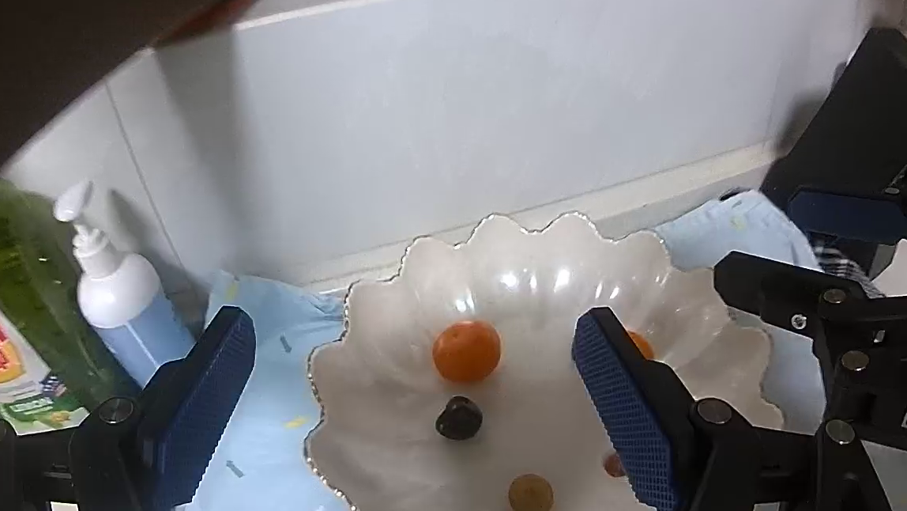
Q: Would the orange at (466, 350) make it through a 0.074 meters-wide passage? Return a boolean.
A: True
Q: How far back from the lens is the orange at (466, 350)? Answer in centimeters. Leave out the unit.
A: 30.3
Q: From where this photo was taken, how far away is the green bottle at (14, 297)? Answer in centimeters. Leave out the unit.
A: 19.7
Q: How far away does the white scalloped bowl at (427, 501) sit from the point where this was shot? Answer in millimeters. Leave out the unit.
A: 238
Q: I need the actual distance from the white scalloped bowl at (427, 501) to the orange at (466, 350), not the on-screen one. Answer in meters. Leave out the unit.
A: 0.102
